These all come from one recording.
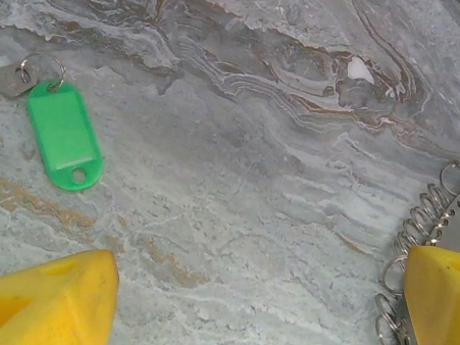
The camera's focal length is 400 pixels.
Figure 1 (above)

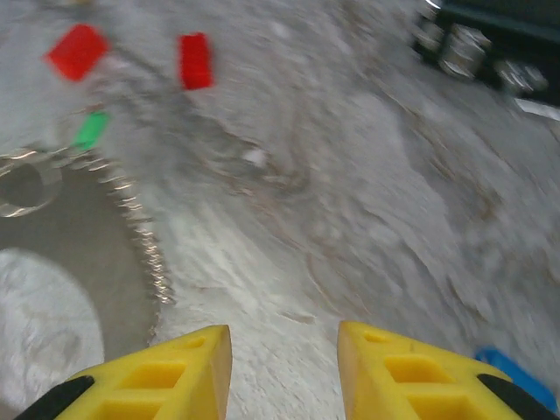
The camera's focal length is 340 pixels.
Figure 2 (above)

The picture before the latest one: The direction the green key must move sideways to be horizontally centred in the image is right.
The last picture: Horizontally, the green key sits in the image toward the left.
